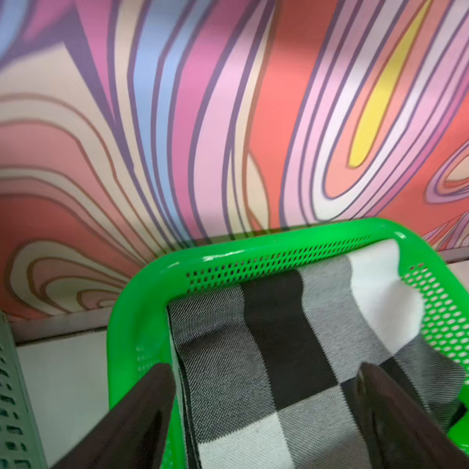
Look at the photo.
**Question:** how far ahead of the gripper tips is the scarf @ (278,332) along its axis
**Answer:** In the gripper's forward direction, the gap from the tips to the scarf @ (278,332) measures 15.8 cm.

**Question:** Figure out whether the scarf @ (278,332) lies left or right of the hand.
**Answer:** To center on the scarf @ (278,332), the arm must translate right.

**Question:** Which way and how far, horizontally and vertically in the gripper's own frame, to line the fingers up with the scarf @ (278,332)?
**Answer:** To line the gripper up with the scarf @ (278,332) in its own frame, it should move 1.7 cm to the right and 14.7 cm down.

